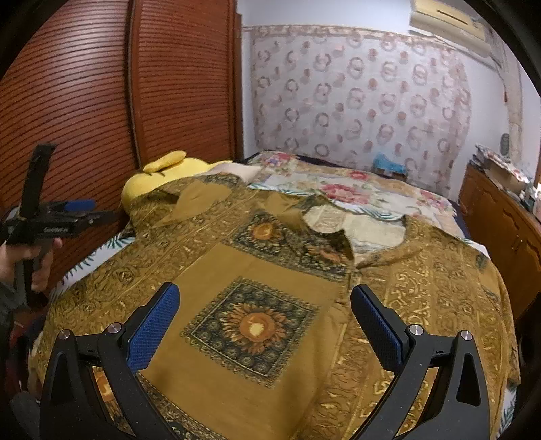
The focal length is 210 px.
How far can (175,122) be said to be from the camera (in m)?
0.86

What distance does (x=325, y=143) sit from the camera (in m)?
1.91

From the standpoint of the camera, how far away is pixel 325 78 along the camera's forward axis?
1563mm

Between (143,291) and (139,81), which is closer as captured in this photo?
(143,291)

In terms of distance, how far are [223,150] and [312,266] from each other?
1189 mm

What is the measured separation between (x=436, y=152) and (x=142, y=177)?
2.24 m

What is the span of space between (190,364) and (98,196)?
2.643 feet

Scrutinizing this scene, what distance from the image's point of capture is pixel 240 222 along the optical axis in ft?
1.09

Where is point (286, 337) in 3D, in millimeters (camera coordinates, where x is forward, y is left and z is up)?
(170, -20, -103)

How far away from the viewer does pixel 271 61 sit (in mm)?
1669

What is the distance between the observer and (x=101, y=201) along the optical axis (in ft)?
2.14

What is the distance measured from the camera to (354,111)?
5.325ft

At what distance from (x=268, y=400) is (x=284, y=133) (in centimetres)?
223.2

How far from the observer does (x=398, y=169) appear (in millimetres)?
1578

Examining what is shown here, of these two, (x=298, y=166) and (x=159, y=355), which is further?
(x=298, y=166)

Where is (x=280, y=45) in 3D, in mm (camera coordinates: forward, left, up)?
(1530, -158, 1816)

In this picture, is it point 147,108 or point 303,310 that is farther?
point 147,108
